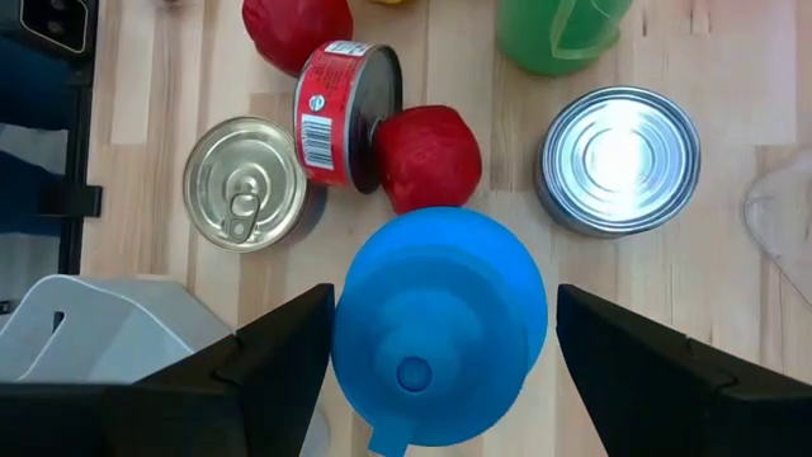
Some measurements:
Query: In the camera view, does sliding the tipped labelled can @ (339, 113) away from the silver can @ (621, 160) mean moving it right or left?
Result: Left.
Query: To find the silver can @ (621, 160) in a copy of this photo flipped top-to-bottom, should you look on the left or right?
Result: Right.
Query: If both were identical tools, which would look larger to this wrist camera, the tipped labelled can @ (339, 113) or the blue bottle @ (437, 323)?
Result: The blue bottle.
Query: If the robot's leftward approach in the camera view was meant to end in line with the tipped labelled can @ (339, 113), which error did it make, stopped short or overshot?
Result: Stopped short.
